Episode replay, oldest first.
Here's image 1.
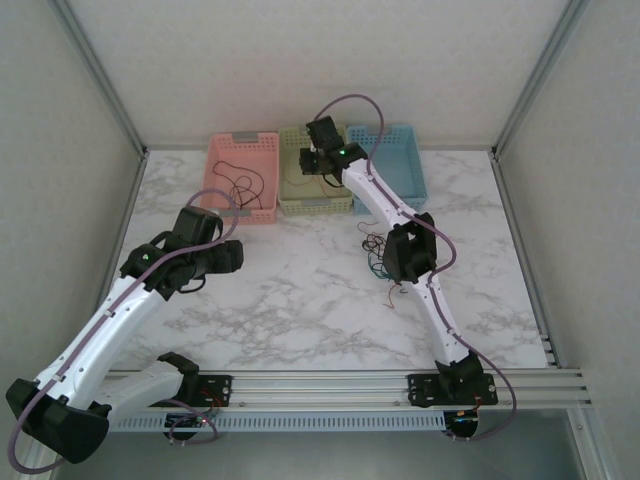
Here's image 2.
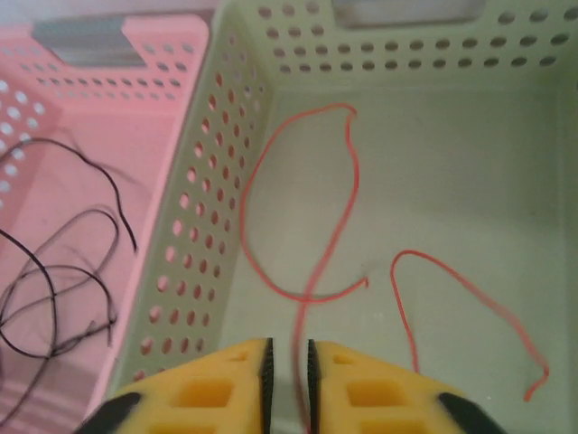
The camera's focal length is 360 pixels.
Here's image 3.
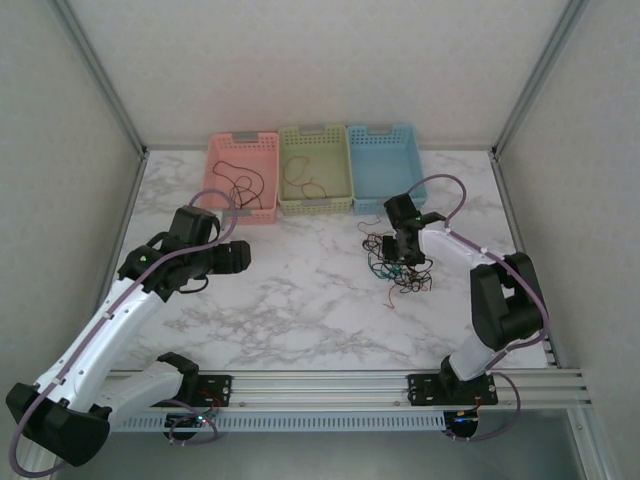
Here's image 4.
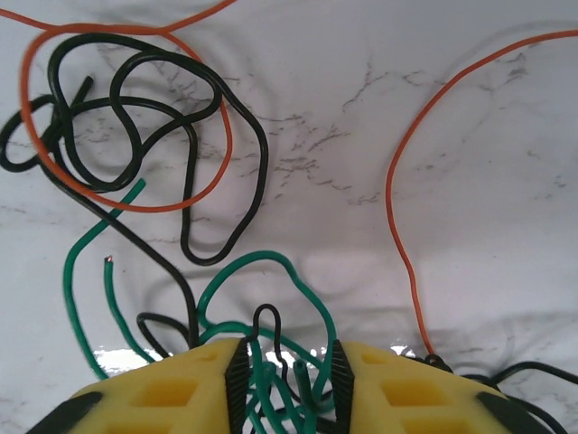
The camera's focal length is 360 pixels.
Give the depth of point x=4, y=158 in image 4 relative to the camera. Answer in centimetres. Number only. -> 12.7
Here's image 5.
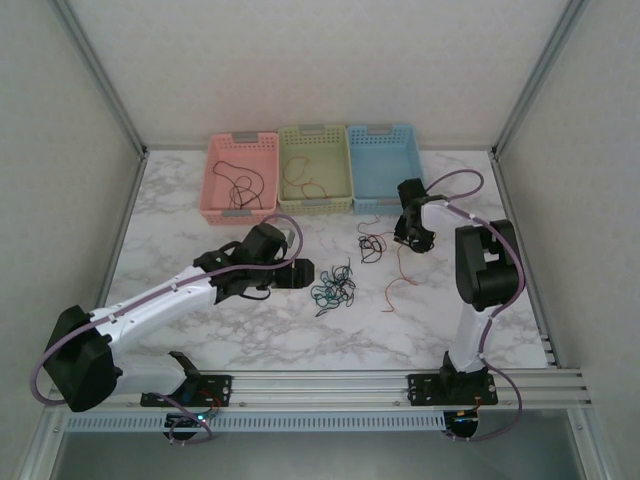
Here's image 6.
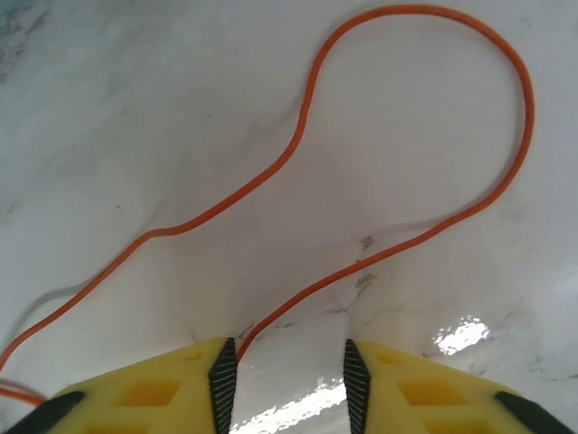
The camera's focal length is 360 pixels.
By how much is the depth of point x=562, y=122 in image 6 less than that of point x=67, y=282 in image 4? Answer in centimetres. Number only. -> 5.2
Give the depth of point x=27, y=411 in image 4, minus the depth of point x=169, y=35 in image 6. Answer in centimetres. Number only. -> 6.4
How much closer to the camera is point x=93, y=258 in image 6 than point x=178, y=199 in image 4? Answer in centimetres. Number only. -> 3.5
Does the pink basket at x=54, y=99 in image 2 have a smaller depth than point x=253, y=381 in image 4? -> no
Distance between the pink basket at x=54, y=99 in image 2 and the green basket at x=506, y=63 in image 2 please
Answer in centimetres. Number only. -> 34.6
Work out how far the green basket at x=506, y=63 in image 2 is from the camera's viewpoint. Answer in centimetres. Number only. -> 20.8
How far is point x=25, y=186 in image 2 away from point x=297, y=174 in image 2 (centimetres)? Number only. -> 24.0
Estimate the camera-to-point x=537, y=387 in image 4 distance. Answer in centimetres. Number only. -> 13.6
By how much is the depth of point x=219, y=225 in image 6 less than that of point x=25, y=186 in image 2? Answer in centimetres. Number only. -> 21.3
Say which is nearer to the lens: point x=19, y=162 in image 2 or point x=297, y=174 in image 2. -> point x=297, y=174 in image 2
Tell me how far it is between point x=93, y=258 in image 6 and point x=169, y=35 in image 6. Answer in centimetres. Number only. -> 6.0
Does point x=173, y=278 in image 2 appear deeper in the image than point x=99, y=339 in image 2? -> no
